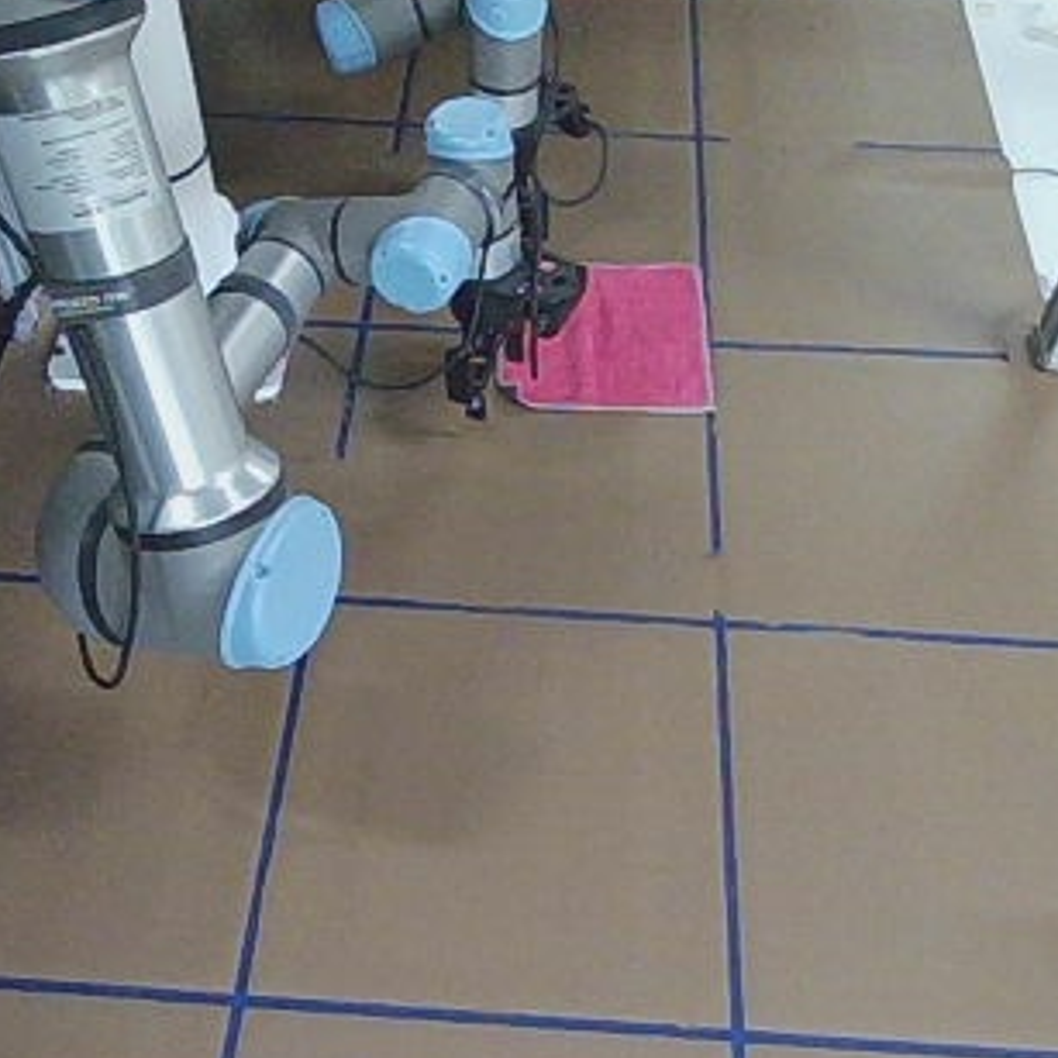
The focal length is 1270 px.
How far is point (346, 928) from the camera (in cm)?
105.9
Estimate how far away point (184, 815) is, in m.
1.12
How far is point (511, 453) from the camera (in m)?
1.36
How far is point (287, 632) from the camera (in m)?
0.83
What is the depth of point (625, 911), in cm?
106.7
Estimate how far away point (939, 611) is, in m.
1.25
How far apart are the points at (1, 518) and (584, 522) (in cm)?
59.7
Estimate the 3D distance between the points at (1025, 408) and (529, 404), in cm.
54.8
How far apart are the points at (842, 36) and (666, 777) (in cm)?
128.4
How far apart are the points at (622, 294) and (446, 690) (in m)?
0.60
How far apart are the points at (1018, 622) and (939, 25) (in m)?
1.09
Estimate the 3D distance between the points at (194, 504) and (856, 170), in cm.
121.6
